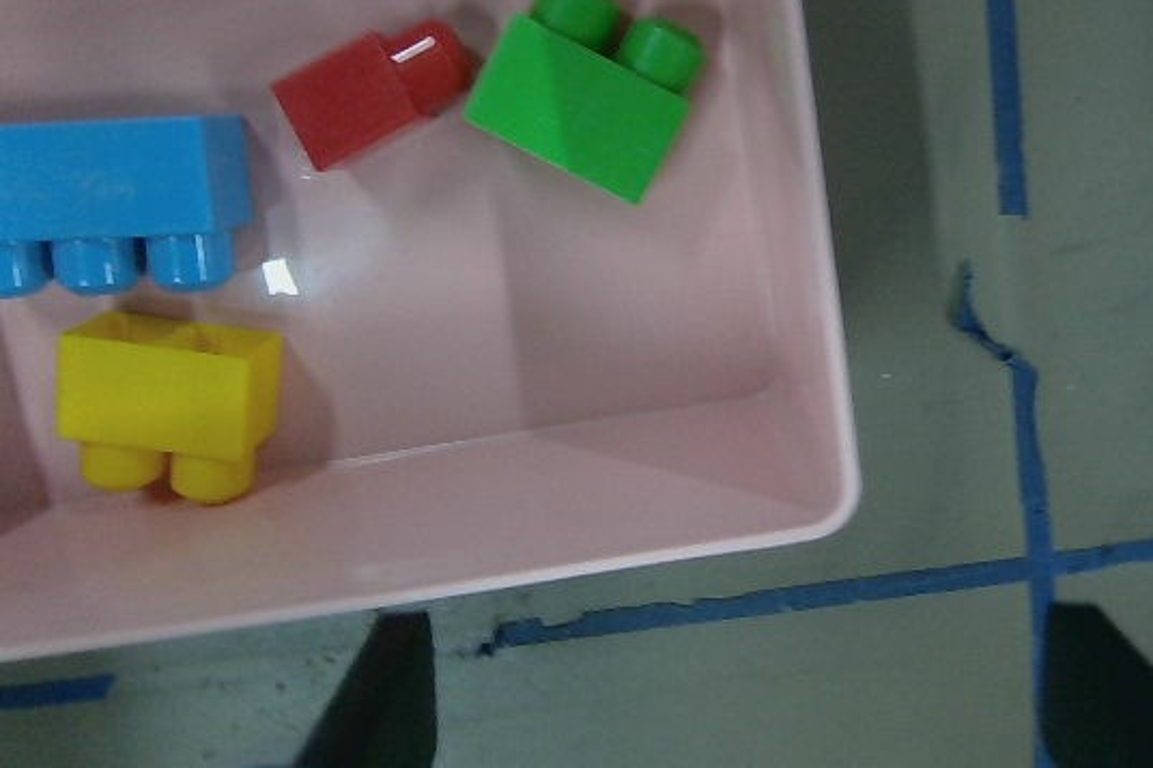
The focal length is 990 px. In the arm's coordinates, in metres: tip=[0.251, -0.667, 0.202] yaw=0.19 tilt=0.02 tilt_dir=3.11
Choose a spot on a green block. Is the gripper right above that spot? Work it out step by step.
Green block: pixel (603, 117)
Going straight down, the gripper lands at: (703, 380)
Offset right in the picture: about -0.031 m
Offset up in the picture: about 0.093 m
Picture right, in the arm's axes = (cos(yaw), sin(yaw)) = (cos(0.19), sin(0.19)) = (0.982, 0.189)
Picture up, in the arm's axes = (-sin(yaw), cos(yaw)) = (-0.189, 0.982)
Move = offset right * picture right + offset up * picture up = -0.031 * (0.982, 0.189) + 0.093 * (-0.189, 0.982) = (-0.048, 0.085) m
Goal = tip + move = (0.251, -0.667) + (-0.048, 0.085) = (0.203, -0.582) m
Length of the move = sqrt((-0.048)^2 + 0.085^2) = 0.098 m
Lined up (within 0.02 m)? 0.098 >= 0.02, so no
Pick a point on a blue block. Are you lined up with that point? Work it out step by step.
Blue block: pixel (78, 203)
Going straight down, the gripper lands at: (703, 380)
Offset right in the picture: about -0.198 m
Offset up in the picture: about 0.068 m
Picture right, in the arm's axes = (cos(yaw), sin(yaw)) = (cos(0.19), sin(0.19)) = (0.982, 0.189)
Picture up, in the arm's axes = (-sin(yaw), cos(yaw)) = (-0.189, 0.982)
Move = offset right * picture right + offset up * picture up = -0.198 * (0.982, 0.189) + 0.068 * (-0.189, 0.982) = (-0.207, 0.029) m
Goal = tip + move = (0.251, -0.667) + (-0.207, 0.029) = (0.044, -0.638) m
Length of the move = sqrt((-0.207)^2 + 0.029^2) = 0.209 m
Lined up (within 0.02 m)? 0.209 >= 0.02, so no
